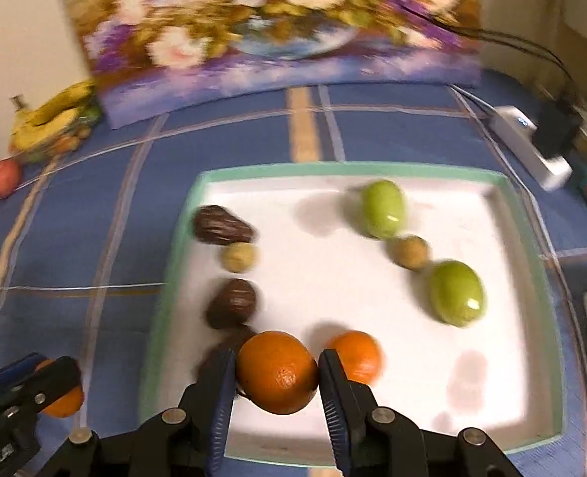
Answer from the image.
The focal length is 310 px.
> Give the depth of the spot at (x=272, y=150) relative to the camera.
12.6in
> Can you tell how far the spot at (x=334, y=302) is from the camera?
8.8in
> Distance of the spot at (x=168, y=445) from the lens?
2.3in
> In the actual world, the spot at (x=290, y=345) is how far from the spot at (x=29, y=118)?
25.1in
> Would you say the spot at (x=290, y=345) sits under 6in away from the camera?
yes
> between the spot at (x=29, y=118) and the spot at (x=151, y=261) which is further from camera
the spot at (x=29, y=118)
